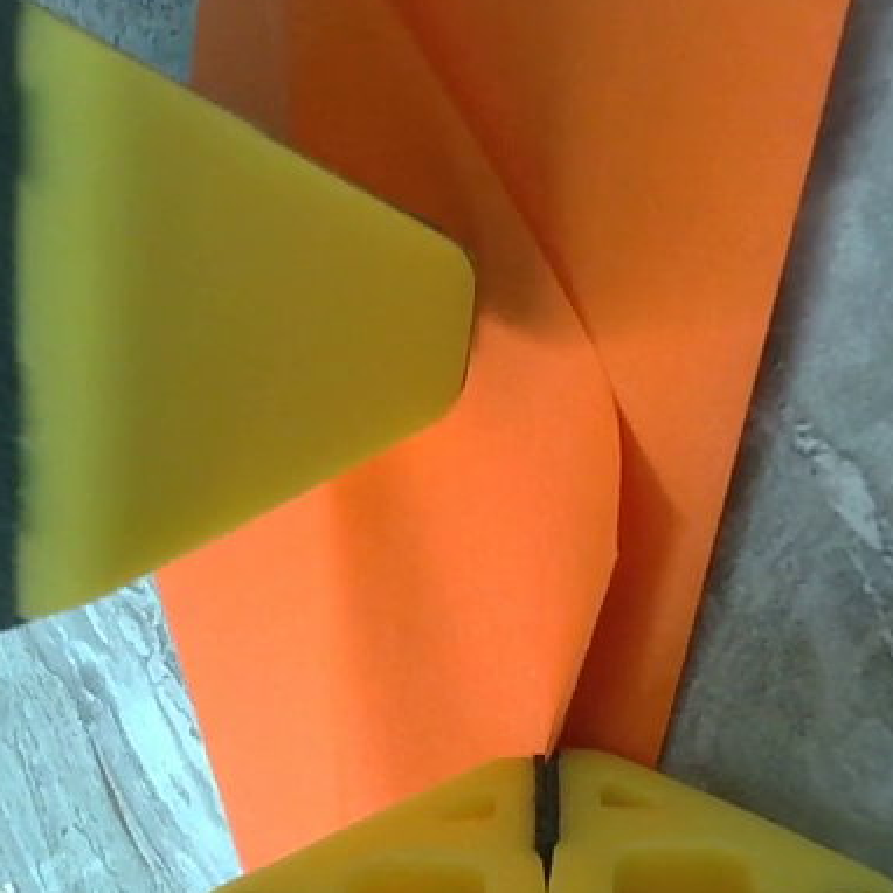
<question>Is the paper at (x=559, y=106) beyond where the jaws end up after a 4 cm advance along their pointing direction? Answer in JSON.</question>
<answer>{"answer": false}</answer>
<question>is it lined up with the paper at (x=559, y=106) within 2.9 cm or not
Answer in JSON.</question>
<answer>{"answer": false}</answer>
